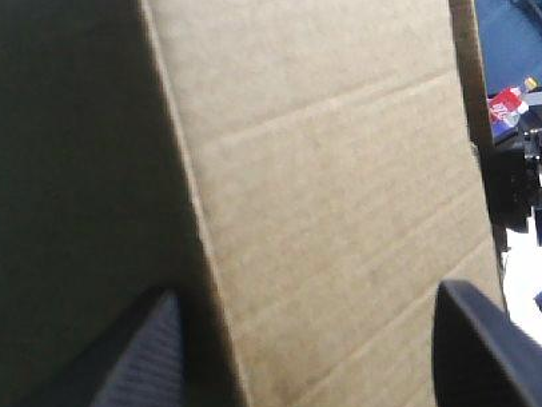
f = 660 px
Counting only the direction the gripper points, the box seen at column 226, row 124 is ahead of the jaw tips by 1.3 cm.
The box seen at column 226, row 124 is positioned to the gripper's left.
